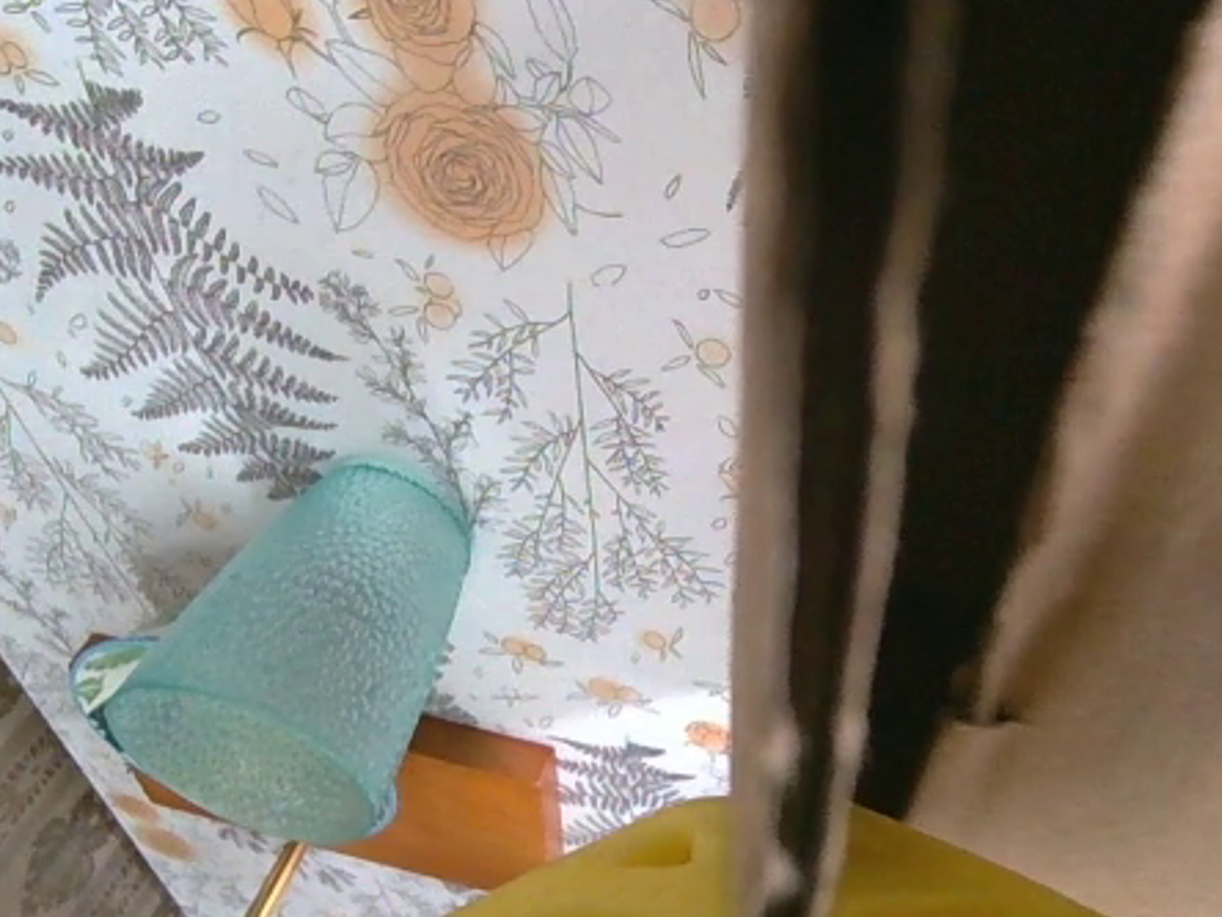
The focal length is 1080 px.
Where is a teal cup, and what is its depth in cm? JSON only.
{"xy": [271, 706], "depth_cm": 26.8}
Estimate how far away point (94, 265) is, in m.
0.313
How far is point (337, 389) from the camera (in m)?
0.326
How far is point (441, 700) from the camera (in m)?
0.437
